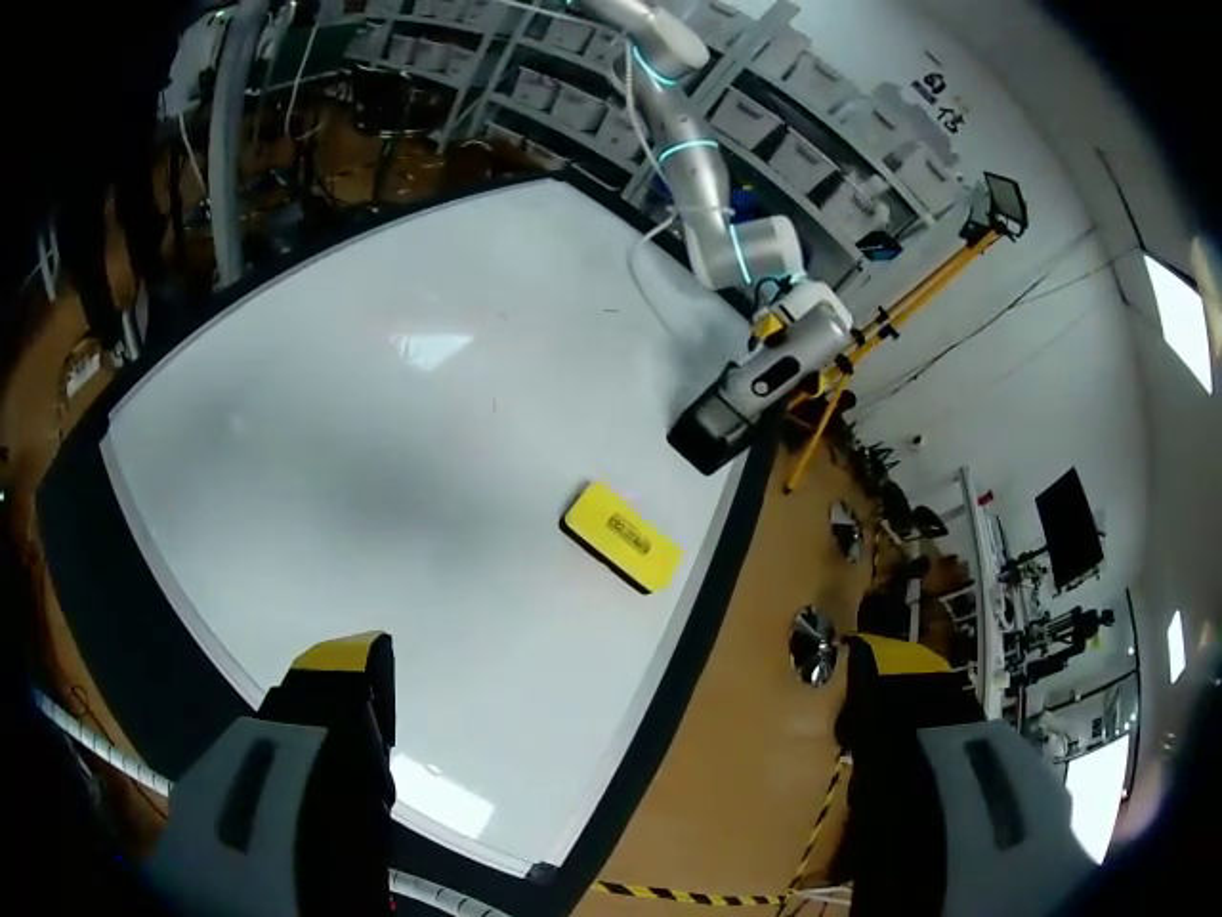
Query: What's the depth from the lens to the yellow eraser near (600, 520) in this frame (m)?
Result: 0.346
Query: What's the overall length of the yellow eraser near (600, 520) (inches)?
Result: 4.3
